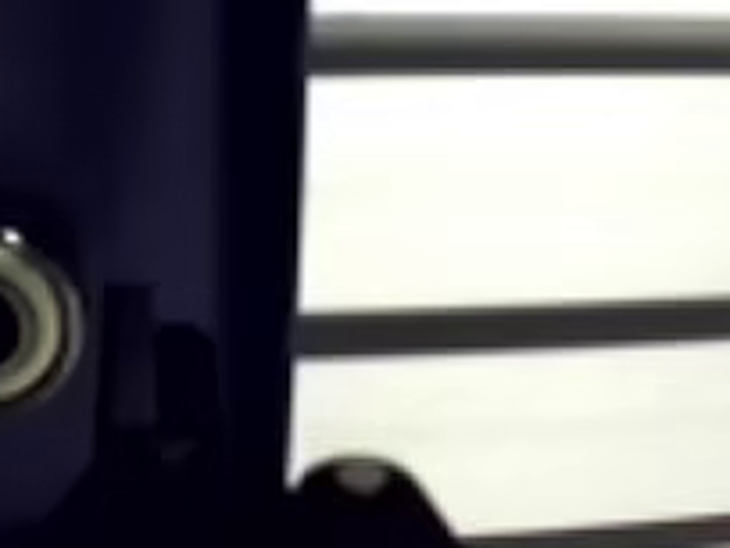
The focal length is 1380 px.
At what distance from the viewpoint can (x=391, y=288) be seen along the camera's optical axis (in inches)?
8.65

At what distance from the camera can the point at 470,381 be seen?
23.2 centimetres

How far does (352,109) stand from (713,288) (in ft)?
0.238

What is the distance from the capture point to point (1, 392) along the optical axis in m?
0.197

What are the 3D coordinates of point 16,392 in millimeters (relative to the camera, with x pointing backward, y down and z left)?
(-197, 18, 51)

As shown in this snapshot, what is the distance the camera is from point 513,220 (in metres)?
0.217

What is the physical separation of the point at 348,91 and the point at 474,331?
0.051 m

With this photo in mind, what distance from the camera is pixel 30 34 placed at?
18.2 cm

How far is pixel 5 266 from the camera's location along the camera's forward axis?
18.8cm

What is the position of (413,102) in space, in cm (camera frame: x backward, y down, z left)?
(-20.3, -2.5, -0.7)

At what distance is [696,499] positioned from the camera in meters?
0.255

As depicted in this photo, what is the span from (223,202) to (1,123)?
34 mm

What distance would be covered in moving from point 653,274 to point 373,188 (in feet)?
0.168

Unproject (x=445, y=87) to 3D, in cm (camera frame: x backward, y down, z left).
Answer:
(-20.3, -2.7, -1.2)

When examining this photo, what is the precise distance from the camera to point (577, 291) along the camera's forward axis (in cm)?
22.5

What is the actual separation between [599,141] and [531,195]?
14mm

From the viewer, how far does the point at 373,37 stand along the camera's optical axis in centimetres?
20.1
